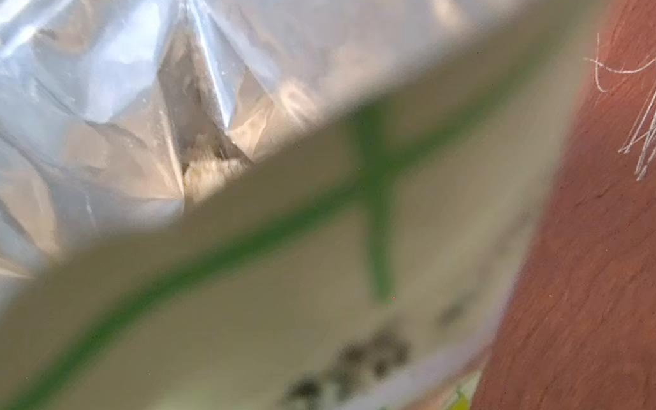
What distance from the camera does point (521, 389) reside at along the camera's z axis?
21.6cm

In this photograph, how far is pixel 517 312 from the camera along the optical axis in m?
0.23

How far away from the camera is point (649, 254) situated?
0.25 metres

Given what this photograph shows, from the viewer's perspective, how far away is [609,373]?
0.22m

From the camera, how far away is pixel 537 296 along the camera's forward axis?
238 millimetres
